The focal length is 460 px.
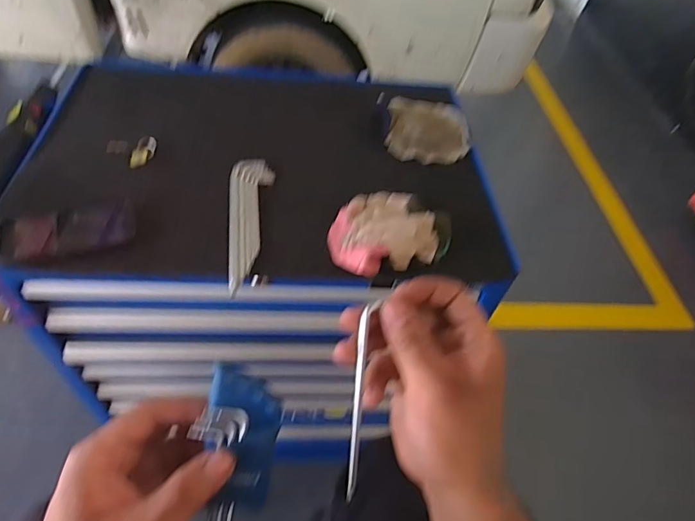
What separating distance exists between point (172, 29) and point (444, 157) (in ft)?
5.10

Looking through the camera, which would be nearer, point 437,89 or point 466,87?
point 437,89

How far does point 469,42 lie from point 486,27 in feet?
0.27

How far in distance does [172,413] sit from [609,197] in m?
2.55

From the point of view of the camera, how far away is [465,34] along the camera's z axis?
1855 mm

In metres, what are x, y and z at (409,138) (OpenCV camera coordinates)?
(0.101, -0.199, 0.758)

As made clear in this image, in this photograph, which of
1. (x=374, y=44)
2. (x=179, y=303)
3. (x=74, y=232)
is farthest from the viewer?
(x=374, y=44)

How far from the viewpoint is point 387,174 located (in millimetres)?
758

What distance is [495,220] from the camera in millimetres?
652

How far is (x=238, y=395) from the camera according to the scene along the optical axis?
26.7 centimetres

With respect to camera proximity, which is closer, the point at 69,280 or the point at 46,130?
the point at 69,280

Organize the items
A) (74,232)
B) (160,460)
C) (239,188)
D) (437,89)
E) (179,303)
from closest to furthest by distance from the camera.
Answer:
1. (160,460)
2. (74,232)
3. (239,188)
4. (179,303)
5. (437,89)

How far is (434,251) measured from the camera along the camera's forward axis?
0.60 meters

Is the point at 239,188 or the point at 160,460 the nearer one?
the point at 160,460

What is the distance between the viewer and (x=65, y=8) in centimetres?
173.9

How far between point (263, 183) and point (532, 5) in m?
1.72

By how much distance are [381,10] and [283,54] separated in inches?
16.90

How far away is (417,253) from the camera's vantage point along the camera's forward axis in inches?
23.32

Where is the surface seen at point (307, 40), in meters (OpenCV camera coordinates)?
(-0.165, -0.895, 1.879)

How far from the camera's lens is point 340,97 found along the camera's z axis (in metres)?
0.76

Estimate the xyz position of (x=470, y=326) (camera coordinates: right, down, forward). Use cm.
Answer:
(7.5, 4.0, 28.5)

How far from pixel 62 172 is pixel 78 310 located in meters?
0.20

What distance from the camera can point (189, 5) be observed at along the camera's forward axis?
1729mm
